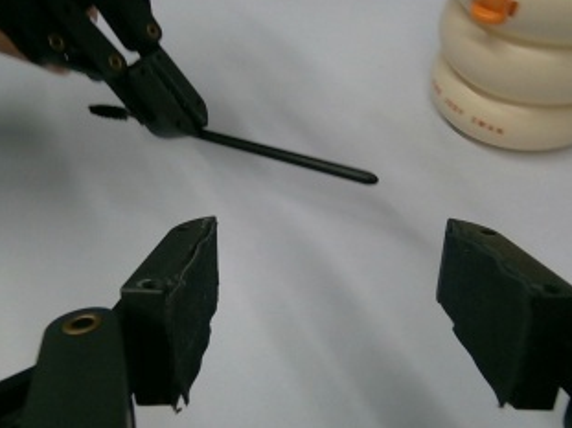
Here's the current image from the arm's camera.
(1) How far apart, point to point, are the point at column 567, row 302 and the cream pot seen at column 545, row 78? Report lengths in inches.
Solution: 6.0 in
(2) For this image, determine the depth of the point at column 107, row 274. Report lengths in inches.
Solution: 8.6 in
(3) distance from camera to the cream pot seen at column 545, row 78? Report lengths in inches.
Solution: 7.0 in
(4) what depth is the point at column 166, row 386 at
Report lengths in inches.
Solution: 2.8 in
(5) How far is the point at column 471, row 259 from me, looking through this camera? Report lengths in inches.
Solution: 3.4 in
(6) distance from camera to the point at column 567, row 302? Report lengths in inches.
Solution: 2.6 in
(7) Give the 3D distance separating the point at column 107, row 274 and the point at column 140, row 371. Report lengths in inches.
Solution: 6.5 in
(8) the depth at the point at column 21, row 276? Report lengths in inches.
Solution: 9.0 in
